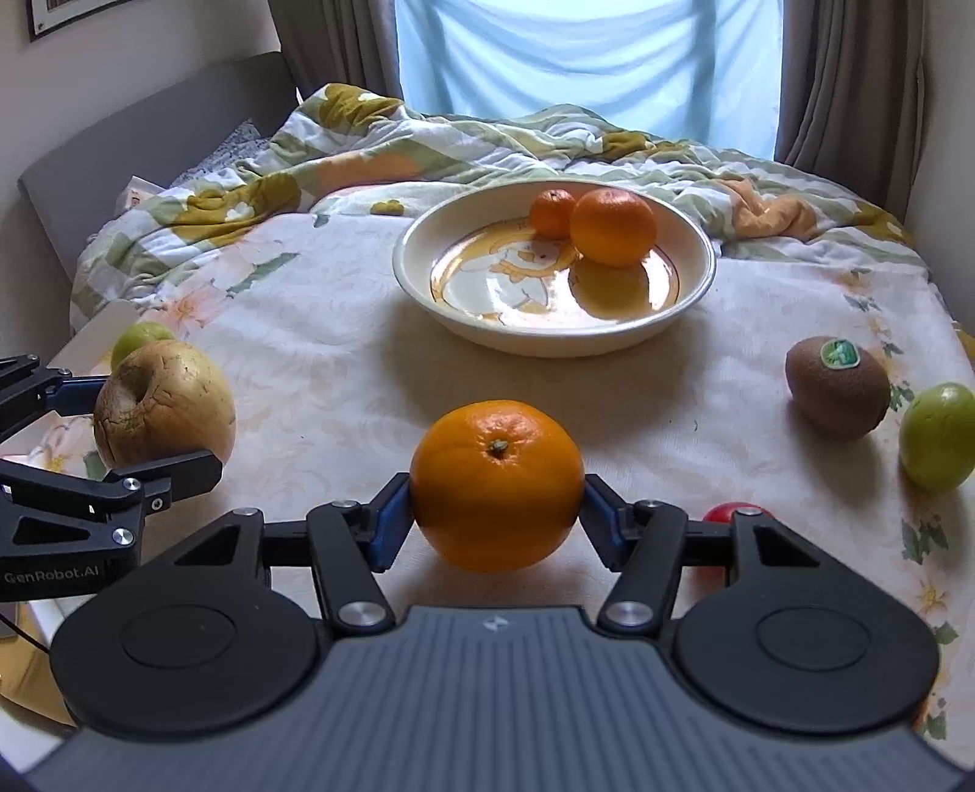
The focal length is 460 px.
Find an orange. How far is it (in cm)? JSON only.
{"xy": [495, 474], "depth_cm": 11.2}
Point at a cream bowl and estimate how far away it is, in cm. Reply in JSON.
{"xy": [442, 226], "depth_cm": 30.9}
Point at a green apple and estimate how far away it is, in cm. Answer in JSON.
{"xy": [140, 334], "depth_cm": 21.8}
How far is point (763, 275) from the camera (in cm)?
28.3
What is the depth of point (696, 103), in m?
1.13
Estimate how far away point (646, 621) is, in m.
0.06
